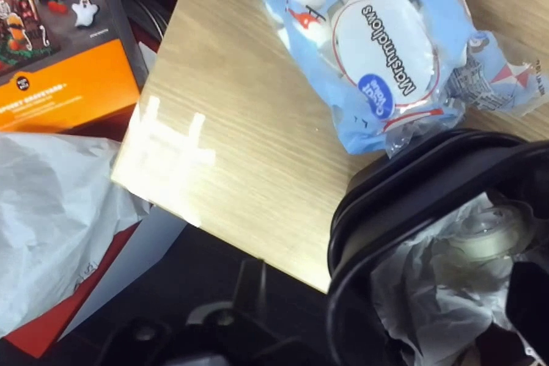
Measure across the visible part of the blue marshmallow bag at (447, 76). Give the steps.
Real span ≈ 19.9 cm
Opposite edges: (306, 76), (547, 76)
Span in pixels = 547 - 306 = 241 px
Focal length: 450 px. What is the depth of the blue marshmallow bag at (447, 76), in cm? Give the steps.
Distance from the camera = focal length × real span / span in pixels = 450 × 19.9 / 241 = 37.2 cm
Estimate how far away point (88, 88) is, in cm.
59.7
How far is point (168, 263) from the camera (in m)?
1.37
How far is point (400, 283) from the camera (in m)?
0.26
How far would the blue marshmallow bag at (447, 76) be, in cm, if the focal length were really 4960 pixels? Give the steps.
Distance from the camera = focal length × real span / span in pixels = 4960 × 19.9 / 241 = 409.6 cm
